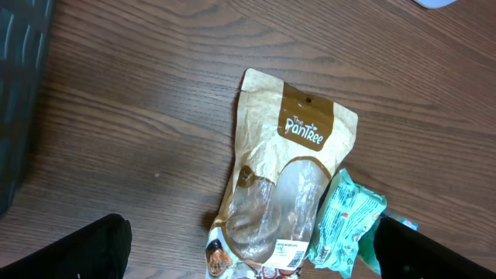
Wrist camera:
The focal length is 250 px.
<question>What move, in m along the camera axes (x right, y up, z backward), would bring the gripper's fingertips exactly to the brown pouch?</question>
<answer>(0.049, 0.046, -0.168)</answer>
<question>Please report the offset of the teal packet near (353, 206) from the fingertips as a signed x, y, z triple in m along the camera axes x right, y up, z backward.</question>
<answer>(0.125, -0.045, -0.201)</answer>
